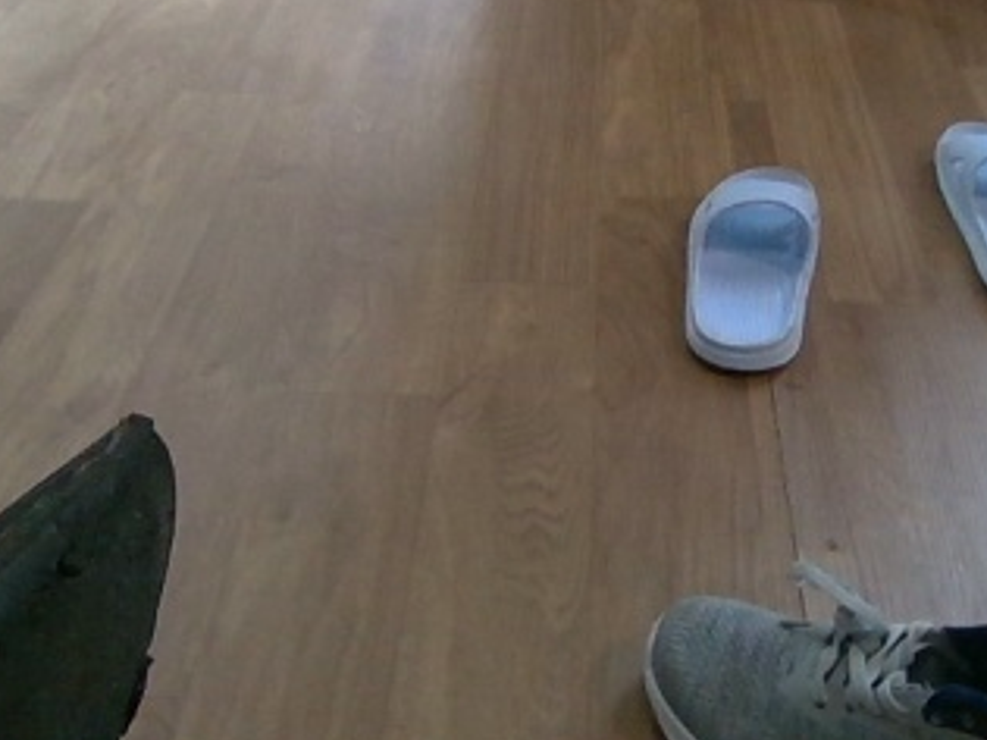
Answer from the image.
Q: How wide is the slipper located at (756, 230), so I know how far to open the claw? Measure in inches. Round it. Tell me briefly.
A: To fit around the slipper located at (756, 230), the fingers should spread 4 inches.
